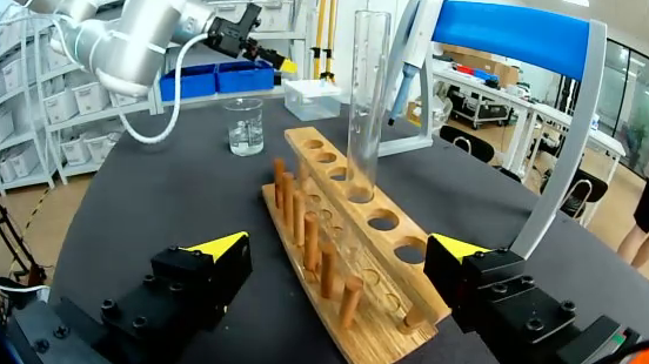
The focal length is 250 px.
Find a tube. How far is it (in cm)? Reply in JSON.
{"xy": [373, 25], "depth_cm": 11.8}
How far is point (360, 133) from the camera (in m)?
0.150
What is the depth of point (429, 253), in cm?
10.2
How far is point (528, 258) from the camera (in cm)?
21.0
